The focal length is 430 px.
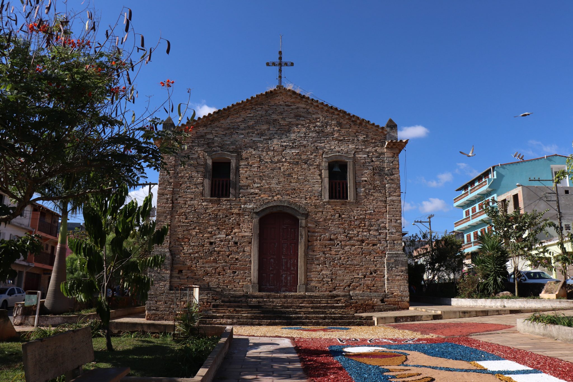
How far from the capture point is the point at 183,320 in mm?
8734

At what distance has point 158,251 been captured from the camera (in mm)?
14859

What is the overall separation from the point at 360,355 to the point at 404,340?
212 cm

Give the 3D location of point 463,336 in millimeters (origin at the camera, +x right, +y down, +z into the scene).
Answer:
(3650, 3007, 8875)

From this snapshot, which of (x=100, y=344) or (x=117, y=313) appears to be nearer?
(x=100, y=344)

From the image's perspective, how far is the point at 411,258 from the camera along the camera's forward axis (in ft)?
68.7

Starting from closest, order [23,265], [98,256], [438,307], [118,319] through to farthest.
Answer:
1. [98,256]
2. [118,319]
3. [438,307]
4. [23,265]

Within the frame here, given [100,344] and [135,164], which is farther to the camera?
[100,344]

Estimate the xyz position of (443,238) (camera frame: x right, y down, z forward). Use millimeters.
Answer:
(7287, 2215, 19922)

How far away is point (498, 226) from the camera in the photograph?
662 inches

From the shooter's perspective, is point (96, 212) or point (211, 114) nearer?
point (96, 212)

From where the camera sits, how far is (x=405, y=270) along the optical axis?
15.1 meters

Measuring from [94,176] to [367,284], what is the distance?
34.6 feet

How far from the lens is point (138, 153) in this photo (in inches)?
257

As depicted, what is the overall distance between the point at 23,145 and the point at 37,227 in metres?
30.1

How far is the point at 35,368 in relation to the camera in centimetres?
388

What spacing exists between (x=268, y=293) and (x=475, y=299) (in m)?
7.30

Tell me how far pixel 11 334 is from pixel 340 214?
10428mm

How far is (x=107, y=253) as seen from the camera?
16.3 metres

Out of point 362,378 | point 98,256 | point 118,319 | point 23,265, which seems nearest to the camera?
point 362,378

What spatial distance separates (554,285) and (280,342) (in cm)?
1099

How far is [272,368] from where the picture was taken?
632 cm

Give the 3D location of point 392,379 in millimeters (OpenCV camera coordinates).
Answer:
(1333, 2378, 5418)
